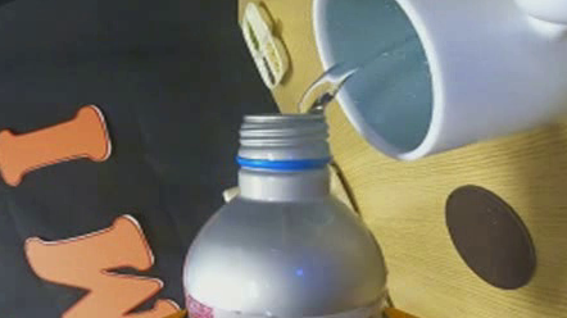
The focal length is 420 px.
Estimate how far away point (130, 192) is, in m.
0.988
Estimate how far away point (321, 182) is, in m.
0.120
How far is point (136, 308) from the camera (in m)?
0.981
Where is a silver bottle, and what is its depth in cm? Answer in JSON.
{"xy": [280, 268], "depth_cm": 10.6}
